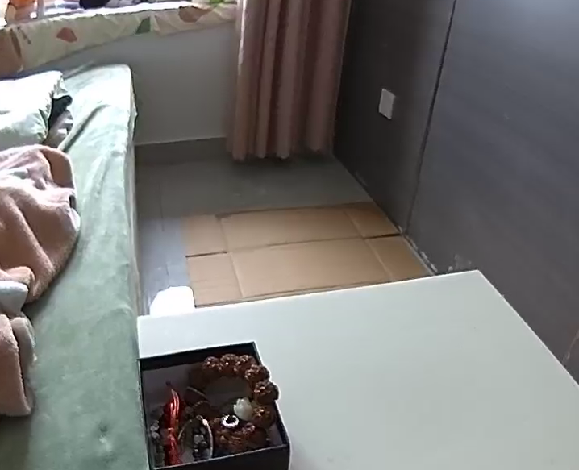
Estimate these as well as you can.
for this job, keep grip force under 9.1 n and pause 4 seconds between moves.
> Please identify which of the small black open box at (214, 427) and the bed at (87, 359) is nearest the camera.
small black open box
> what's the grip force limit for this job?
the grip force has to stay under 9.1 n.
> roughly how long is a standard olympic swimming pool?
50 meters
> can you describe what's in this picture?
a bedroom with a green-covered bed on the left, a white table holding an open black box of beaded jewelry, and flattened cardboard on the floor near a pinkish curtain.
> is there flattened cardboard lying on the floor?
yes, there is
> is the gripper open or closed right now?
can't tell, no gripper in view
